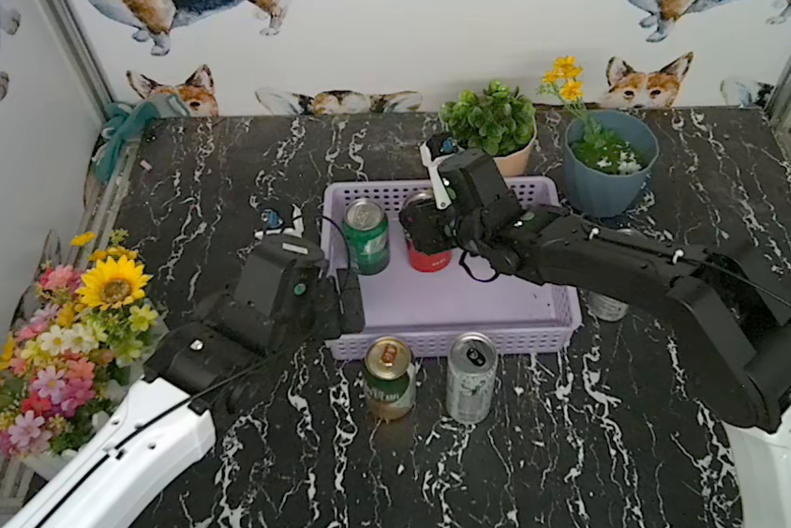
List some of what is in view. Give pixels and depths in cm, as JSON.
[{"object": "green and red can", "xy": [388, 373], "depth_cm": 82.4}, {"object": "green soda can", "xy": [366, 228], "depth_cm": 95.8}, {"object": "sunflower bouquet with white fence", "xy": [86, 335], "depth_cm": 77.9}]
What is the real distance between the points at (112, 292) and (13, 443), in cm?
17.2
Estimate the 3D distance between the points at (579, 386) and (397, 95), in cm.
58.9
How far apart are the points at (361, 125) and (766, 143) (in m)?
0.704
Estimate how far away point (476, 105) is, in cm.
103.8
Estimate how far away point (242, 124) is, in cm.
124.2
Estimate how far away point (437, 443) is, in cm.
87.8
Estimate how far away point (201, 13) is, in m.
1.115
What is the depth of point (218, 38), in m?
1.142
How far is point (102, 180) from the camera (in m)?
1.200
